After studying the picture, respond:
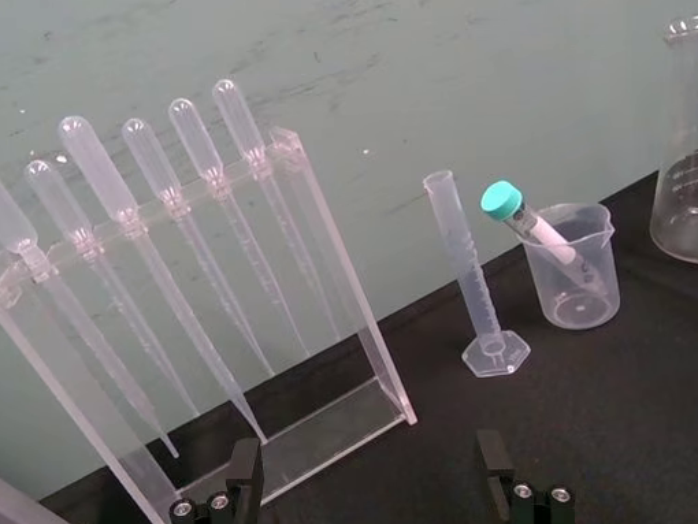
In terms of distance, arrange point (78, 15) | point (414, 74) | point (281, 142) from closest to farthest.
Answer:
point (281, 142), point (78, 15), point (414, 74)

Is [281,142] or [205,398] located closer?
[281,142]

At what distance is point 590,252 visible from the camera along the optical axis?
0.298 meters

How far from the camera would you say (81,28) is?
1.649 ft

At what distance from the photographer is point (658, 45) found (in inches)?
27.73

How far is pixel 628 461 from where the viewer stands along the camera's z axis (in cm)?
24.2

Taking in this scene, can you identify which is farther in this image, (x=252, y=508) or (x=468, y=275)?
(x=468, y=275)

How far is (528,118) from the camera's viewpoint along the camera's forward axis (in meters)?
0.681

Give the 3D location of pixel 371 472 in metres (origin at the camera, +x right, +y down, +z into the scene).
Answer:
(0.012, 0.115, 0.298)

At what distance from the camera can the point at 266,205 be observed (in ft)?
1.919

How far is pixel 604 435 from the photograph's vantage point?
258 mm

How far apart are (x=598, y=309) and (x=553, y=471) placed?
0.351 feet

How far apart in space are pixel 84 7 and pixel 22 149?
0.149 meters

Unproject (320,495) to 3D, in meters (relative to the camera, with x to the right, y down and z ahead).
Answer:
(-0.015, 0.127, 0.298)

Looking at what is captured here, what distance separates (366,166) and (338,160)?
3.4cm

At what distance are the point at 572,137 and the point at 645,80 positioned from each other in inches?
5.04

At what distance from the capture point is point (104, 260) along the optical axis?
27.2 centimetres

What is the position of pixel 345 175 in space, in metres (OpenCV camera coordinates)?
(-0.004, -0.101, 0.632)

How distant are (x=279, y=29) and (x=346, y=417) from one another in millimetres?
409

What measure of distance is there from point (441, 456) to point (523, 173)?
50.4 centimetres

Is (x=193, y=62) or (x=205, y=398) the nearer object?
(x=193, y=62)

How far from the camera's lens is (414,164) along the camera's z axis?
0.652 m

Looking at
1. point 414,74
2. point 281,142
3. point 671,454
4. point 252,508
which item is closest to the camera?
point 252,508
